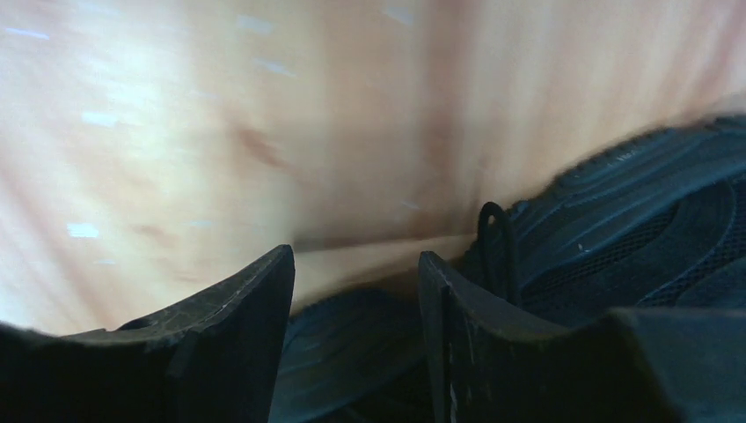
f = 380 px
How much reach is still needed along the approach axis to get level with the shoe near (628, 238)?
Options: 3.5 inches | 0.8 inches | 1.7 inches | 0.4 inches

0.4 inches

So if I just push forward from here, do I pass within 2 inches of the shoe near (628, 238)?
Options: Yes | No

No

